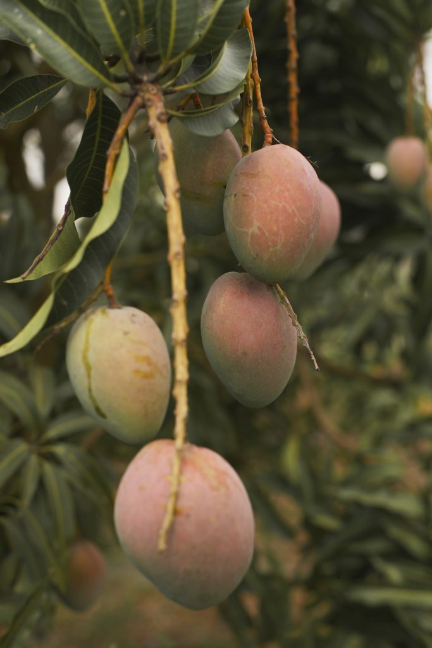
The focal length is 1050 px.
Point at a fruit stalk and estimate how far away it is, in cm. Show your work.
Location: (176, 287)
Edge pixels: (157, 86), (163, 549)
Size in pixels = √((163 − 157)² + (549 − 86)²) = 463 px
True size ≈ 28.3 cm
Depth = focal length × true size / size in pixels = 1050 × 28.3 / 463 = 64.2 cm
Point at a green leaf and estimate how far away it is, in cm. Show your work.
Location: (92, 158)
Edge pixels: (78, 218), (106, 97)
Size in pixels = √((106 − 78)² + (218 − 97)²) = 124 px
True size ≈ 9.4 cm
Depth = focal length × true size / size in pixels = 1050 × 9.4 / 124 = 79.6 cm
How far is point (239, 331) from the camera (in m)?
0.767
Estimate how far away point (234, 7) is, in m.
0.729
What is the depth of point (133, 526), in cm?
68.6
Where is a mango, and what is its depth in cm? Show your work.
Location: (193, 528)
Edge pixels: (152, 442), (220, 600)
Size in pixels = √((220 − 152)² + (600 − 442)²) = 172 px
True size ≈ 11.3 cm
Depth = focal length × true size / size in pixels = 1050 × 11.3 / 172 = 69.0 cm
